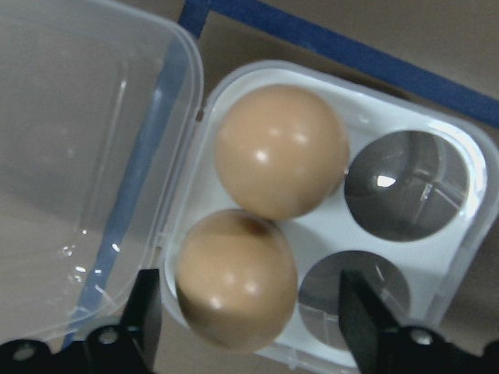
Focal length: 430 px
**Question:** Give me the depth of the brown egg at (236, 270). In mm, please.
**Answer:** about 129 millimeters

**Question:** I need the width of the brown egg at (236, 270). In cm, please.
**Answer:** about 3.9 centimeters

